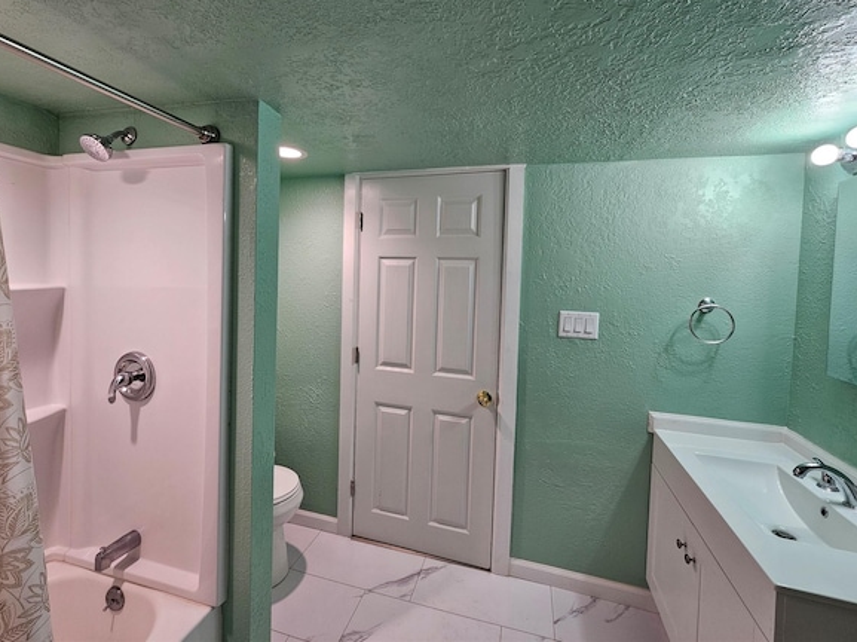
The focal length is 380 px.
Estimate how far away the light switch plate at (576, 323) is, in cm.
174.0
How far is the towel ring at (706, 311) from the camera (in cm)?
159.1
